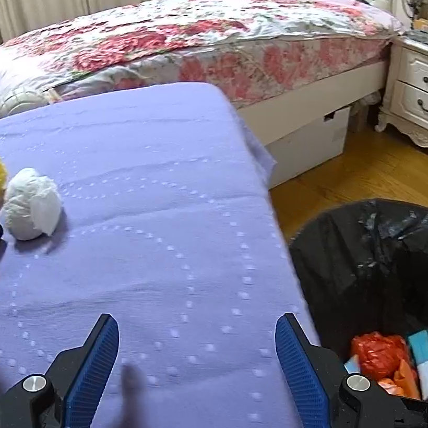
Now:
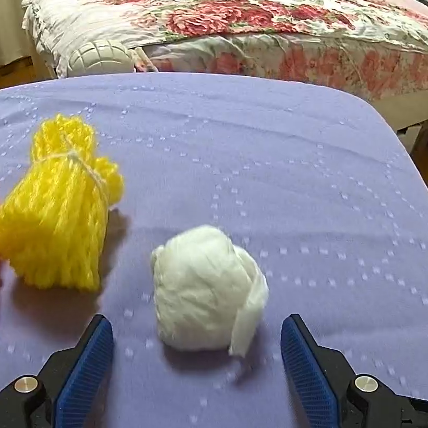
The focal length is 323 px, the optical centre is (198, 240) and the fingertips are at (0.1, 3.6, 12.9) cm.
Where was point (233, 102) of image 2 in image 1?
[93, 113]
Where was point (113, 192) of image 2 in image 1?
out of view
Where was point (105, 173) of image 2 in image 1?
out of view
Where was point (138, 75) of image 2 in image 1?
[40, 109]
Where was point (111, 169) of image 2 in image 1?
out of view
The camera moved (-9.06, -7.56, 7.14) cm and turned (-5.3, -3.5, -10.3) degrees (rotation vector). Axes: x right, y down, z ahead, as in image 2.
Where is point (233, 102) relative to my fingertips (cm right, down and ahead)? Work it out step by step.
In image 1: (93, 113)
Lens distortion: too large to triangulate
Depth by eye ≈ 23.8 cm
Right of the camera ≈ 2.8 cm
Down from the camera ≈ -10.9 cm
From the fingertips = (right, down, depth) - fingertips = (2.8, -10.9, 23.8) - (0.1, 3.6, 12.9) = (2.7, -14.5, 10.9) cm
Between the fingers? no
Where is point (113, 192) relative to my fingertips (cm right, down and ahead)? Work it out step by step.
In image 1: out of view, so can't triangulate
Depth by eye ≈ 14.3 cm
Right of the camera ≈ -3.9 cm
Down from the camera ≈ -2.2 cm
From the fingertips = (right, down, depth) - fingertips = (-3.9, -2.2, 14.3) - (0.1, 3.6, 12.9) = (-4.0, -5.8, 1.4) cm
Between the fingers? no
